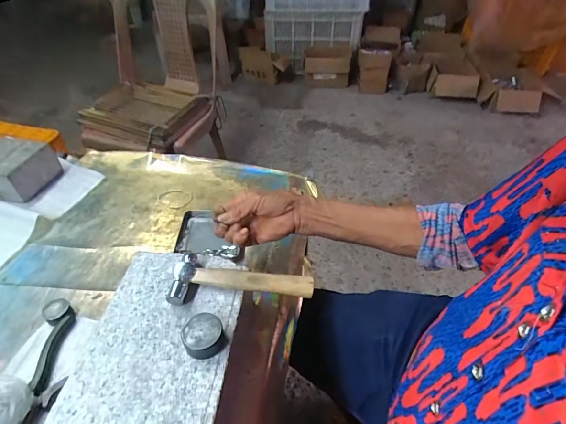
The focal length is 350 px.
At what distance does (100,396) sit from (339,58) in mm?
2339

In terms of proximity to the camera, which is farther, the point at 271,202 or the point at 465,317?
the point at 271,202

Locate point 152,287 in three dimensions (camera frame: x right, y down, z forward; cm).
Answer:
(-14.6, 8.5, 39.3)

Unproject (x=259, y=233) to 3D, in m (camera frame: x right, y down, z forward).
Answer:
(-0.031, 0.028, 0.459)

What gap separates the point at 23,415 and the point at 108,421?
0.123m

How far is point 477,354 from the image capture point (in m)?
0.254

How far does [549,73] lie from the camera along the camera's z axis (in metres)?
2.228

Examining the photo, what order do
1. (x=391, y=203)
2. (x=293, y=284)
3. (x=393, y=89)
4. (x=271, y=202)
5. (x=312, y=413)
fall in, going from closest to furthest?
1. (x=293, y=284)
2. (x=271, y=202)
3. (x=312, y=413)
4. (x=391, y=203)
5. (x=393, y=89)

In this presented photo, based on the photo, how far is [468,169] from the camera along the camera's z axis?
154.0 centimetres

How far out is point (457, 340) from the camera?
0.287 m

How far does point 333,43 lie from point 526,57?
1124 millimetres

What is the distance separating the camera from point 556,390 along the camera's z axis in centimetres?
18.0

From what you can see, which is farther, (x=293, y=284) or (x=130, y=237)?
(x=130, y=237)

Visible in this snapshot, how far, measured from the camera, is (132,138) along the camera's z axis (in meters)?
1.175

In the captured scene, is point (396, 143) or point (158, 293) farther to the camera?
point (396, 143)

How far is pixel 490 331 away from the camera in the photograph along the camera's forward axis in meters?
0.251

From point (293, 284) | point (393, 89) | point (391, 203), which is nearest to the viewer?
point (293, 284)

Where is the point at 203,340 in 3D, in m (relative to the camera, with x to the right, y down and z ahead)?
(-0.073, 0.118, 0.322)

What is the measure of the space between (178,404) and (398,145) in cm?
160.1

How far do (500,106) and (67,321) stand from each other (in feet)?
7.051

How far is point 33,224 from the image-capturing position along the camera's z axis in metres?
0.573

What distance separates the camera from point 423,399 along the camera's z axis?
0.309m

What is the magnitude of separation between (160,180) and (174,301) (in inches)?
14.26
